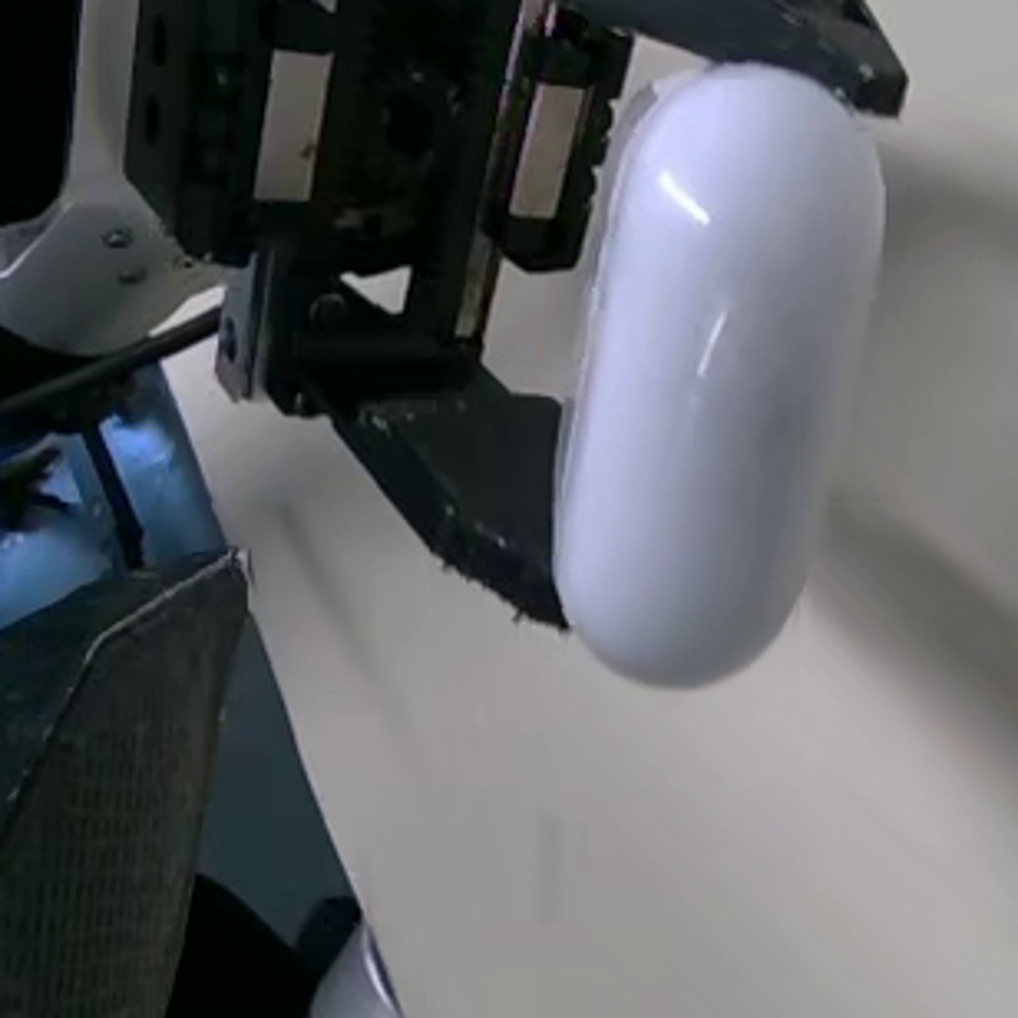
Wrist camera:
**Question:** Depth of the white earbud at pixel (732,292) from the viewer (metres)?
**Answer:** 0.086 m

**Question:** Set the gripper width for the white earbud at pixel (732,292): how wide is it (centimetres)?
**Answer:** 2.0 cm

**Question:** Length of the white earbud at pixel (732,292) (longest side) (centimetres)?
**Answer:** 4.5 cm

